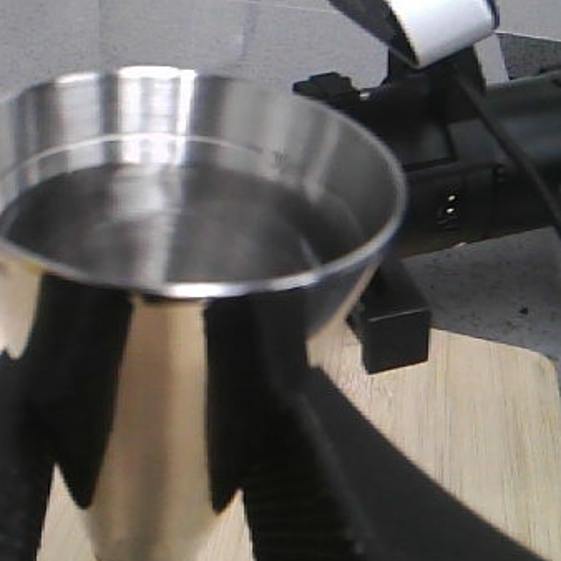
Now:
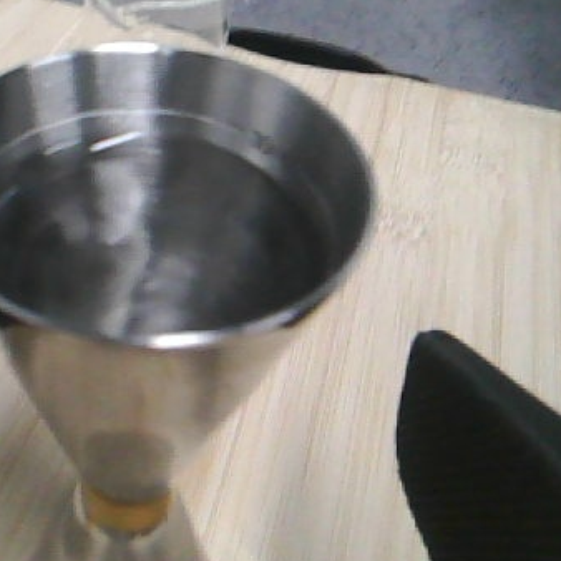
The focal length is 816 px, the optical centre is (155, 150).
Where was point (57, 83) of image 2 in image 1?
moved
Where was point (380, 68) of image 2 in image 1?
hidden
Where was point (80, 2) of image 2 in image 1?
hidden
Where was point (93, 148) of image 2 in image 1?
moved
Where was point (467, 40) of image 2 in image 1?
hidden
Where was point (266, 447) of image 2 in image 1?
out of view
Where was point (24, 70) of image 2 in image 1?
moved
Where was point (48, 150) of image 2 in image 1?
moved
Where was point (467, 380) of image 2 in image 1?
on the gripper
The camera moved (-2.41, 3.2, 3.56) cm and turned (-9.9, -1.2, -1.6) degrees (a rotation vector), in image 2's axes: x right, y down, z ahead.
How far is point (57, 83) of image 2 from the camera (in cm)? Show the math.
Same point in image 1: it moved, so can't triangulate
Depth ≈ 10.7 cm
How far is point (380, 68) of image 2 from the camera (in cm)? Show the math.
Same point in image 1: hidden, so can't triangulate
Depth ≈ 34.4 cm
